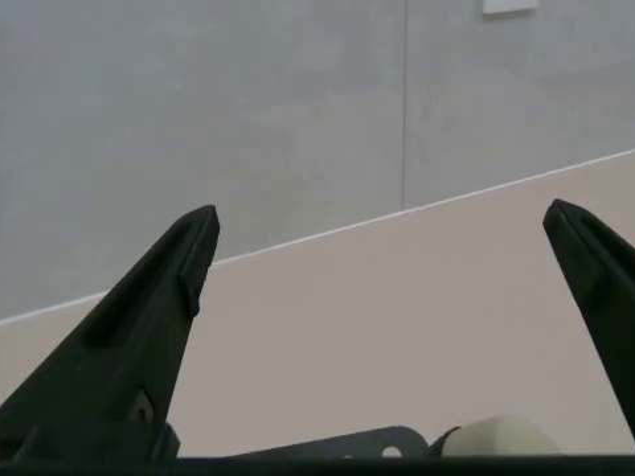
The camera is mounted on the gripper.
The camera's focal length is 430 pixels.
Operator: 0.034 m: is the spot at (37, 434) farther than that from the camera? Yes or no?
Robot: Yes
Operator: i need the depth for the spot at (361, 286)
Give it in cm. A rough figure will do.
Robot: 53 cm
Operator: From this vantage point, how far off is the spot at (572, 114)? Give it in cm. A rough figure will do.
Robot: 66 cm
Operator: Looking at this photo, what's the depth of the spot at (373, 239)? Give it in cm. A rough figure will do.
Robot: 60 cm
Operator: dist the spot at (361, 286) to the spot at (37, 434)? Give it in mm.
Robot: 472 mm
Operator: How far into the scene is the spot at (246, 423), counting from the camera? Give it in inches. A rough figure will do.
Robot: 16 in
